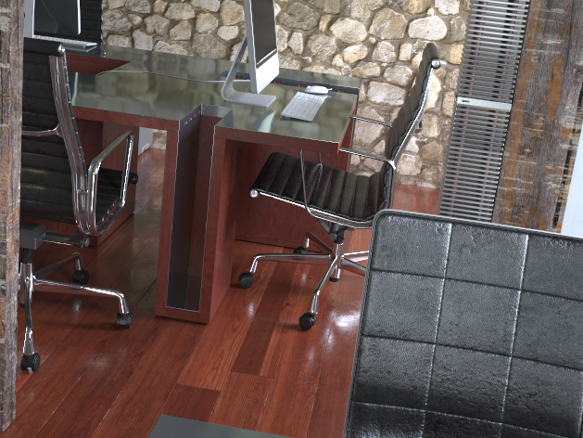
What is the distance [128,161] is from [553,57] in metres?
1.57

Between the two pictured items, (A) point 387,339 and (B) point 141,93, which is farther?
(B) point 141,93

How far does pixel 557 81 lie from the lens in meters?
1.69

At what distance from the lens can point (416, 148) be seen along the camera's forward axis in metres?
4.79

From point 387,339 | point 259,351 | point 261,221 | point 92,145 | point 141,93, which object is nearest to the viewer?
point 387,339

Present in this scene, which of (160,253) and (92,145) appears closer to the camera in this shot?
(160,253)

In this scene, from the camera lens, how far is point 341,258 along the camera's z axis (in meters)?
3.27

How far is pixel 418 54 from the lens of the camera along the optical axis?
182 inches

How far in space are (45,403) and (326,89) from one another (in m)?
1.70

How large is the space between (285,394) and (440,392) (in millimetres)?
1133

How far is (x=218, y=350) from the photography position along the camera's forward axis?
2832mm

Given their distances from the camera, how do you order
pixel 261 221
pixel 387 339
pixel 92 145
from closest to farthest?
pixel 387 339
pixel 92 145
pixel 261 221

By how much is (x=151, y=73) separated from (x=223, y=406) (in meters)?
1.56

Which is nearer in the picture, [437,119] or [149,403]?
[149,403]

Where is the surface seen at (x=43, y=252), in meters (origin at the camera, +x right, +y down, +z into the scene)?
(-1.02, 0.14, 3.42)

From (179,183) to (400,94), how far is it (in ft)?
7.15

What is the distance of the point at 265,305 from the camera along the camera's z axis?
3.18 m

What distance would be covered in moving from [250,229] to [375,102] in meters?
1.42

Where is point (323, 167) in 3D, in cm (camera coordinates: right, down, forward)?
(13, -21, 340)

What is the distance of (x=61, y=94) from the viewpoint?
7.65ft

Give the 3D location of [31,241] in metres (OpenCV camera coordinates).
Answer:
(-0.85, 0.07, 2.71)

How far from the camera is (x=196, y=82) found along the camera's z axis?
11.1 feet

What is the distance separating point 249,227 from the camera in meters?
3.74
